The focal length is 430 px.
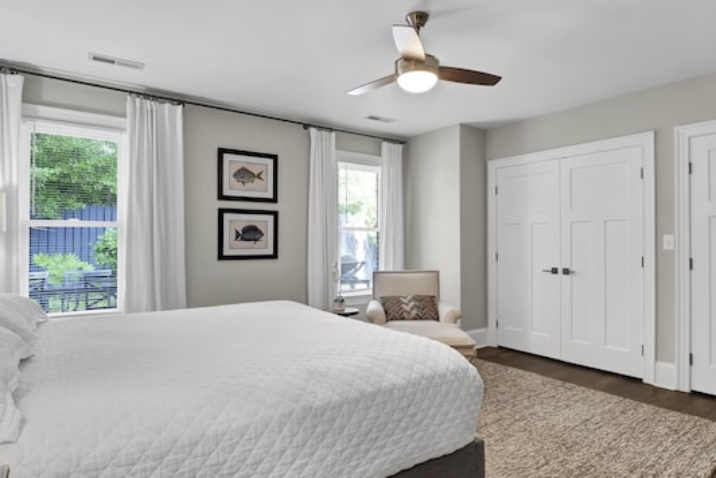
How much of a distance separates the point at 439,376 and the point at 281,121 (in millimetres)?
3554

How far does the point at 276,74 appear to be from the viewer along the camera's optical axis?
11.5 ft

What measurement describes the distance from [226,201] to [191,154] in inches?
20.7

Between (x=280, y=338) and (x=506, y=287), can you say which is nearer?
(x=280, y=338)

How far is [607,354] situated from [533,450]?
2.00 meters

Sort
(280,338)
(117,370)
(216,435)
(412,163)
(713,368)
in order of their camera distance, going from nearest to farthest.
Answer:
(216,435) → (117,370) → (280,338) → (713,368) → (412,163)

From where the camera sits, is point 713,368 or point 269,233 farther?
point 269,233

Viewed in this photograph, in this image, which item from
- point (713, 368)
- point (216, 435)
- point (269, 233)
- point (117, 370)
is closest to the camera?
point (216, 435)

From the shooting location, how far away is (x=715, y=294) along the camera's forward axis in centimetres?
326

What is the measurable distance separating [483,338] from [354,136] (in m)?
2.83

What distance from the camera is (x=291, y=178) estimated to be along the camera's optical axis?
470 cm

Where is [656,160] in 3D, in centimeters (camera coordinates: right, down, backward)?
(256, -67, -361)

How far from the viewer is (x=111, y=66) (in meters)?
3.35

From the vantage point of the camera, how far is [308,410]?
146 centimetres

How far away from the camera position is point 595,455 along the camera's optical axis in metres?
2.37

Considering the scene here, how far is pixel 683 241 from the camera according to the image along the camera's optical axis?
11.3ft

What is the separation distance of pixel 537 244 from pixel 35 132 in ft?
15.2

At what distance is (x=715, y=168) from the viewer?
3271 mm

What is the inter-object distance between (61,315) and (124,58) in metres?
2.06

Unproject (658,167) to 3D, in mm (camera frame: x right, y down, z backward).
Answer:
(2580, -611, -3595)

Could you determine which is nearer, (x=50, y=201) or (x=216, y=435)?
(x=216, y=435)

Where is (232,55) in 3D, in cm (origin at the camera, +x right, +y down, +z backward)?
(-88, -129, -314)

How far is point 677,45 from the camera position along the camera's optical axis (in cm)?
279
